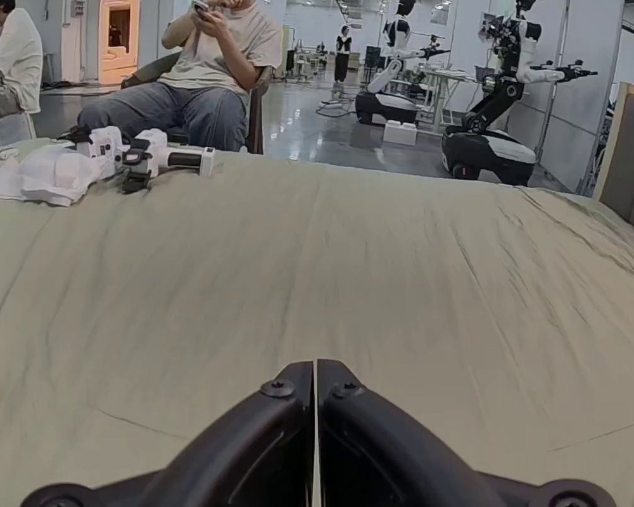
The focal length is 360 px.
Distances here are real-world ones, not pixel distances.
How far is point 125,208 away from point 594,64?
10.152 feet

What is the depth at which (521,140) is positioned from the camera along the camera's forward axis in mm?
3350

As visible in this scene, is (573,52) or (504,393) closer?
(504,393)

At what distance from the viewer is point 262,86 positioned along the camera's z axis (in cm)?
135.9

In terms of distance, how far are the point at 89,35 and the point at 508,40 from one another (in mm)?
7549

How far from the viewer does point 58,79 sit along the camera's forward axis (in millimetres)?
5337

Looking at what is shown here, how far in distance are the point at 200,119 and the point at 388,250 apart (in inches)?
29.30

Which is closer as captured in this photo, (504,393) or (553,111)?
(504,393)

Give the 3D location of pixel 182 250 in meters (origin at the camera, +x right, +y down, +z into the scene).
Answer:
(-0.198, -0.002, 0.507)

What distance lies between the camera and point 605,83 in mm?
1811

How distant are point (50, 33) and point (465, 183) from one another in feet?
26.281

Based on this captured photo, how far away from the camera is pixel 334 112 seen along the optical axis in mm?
4333

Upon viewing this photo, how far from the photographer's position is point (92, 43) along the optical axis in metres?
5.564

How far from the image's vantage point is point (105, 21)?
5.437 meters

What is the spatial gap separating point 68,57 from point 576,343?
820.1 centimetres

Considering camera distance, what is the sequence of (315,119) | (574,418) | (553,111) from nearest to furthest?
(574,418)
(553,111)
(315,119)

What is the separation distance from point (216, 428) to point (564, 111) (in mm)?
3481

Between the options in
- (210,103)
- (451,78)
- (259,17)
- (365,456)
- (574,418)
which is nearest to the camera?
(365,456)

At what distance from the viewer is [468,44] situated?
4.594 meters

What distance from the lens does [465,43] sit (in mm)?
4603

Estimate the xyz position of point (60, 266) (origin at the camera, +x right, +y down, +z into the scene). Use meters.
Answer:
(-0.360, 0.029, 0.427)

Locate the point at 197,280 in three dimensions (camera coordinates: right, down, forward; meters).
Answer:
(-0.155, 0.038, 0.454)

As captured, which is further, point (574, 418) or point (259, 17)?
point (259, 17)
